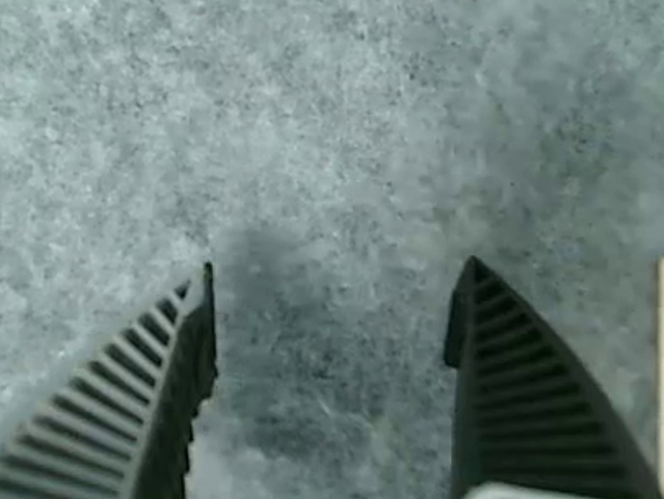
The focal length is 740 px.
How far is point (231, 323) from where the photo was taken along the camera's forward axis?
144mm

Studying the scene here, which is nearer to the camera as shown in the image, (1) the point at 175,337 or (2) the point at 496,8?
(1) the point at 175,337

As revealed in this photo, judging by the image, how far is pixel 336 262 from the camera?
0.480 ft

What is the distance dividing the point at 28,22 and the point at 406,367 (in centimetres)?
9.8

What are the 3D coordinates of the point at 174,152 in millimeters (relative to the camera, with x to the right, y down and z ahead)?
(-30, -18, 138)

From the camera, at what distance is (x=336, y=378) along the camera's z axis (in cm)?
15.0

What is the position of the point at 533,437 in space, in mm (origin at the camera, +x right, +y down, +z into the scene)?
(24, 22, 91)

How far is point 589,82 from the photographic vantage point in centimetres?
15.1

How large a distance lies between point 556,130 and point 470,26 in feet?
0.09

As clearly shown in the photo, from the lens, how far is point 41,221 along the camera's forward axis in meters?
0.14

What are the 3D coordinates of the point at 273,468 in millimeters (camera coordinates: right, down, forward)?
(-12, 44, 150)

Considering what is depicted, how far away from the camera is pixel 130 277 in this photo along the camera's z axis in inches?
5.49

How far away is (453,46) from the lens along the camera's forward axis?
14.5cm

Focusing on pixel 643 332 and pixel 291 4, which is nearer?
pixel 291 4

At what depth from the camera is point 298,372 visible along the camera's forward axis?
0.15m

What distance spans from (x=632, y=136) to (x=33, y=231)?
120mm

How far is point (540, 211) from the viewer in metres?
0.15

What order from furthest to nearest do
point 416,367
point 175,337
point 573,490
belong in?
point 416,367 > point 175,337 > point 573,490

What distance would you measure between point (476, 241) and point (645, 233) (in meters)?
0.04

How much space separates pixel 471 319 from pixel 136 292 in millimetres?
64

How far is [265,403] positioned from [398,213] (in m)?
0.05

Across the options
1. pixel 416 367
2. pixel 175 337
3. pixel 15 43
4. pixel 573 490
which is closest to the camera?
pixel 573 490
